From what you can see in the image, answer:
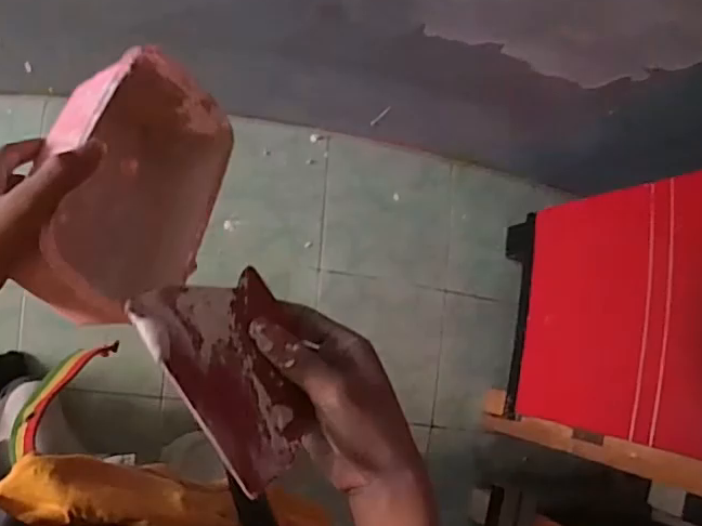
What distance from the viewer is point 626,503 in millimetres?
1431

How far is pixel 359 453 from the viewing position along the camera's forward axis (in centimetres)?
39.0

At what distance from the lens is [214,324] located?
38.8cm

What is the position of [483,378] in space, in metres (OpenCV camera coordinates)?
(0.302, 0.241, 1.468)

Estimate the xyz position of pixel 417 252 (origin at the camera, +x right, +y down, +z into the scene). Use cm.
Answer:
(14.5, -2.7, 144.3)

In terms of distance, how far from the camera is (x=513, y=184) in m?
1.561

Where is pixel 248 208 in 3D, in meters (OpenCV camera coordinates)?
(-0.206, -0.113, 1.359)

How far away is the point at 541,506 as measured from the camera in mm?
1334

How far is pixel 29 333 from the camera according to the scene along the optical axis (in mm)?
1172

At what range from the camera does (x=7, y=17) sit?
35.79 inches

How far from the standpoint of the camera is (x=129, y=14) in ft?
3.089

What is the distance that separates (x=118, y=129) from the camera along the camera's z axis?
495 mm
